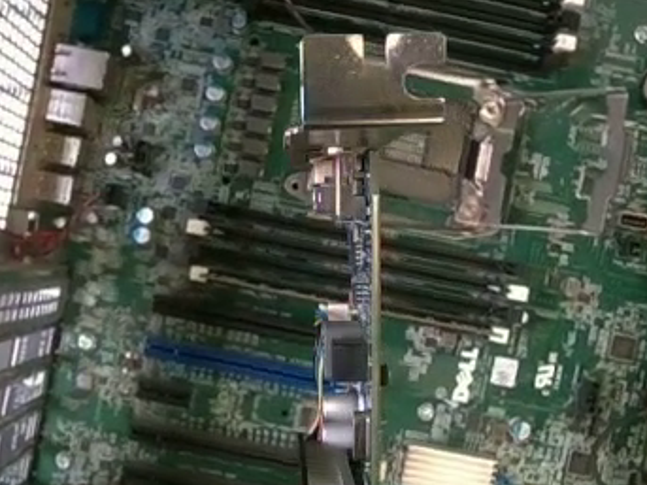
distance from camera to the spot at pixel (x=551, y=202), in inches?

13.9 inches

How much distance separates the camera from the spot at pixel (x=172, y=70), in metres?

0.351 metres

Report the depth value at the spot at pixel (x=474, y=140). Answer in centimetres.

35.1 centimetres

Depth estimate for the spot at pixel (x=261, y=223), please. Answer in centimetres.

34.6 centimetres

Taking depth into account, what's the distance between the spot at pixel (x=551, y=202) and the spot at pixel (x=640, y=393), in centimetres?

9.9 centimetres

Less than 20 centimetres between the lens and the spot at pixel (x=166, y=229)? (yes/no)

No

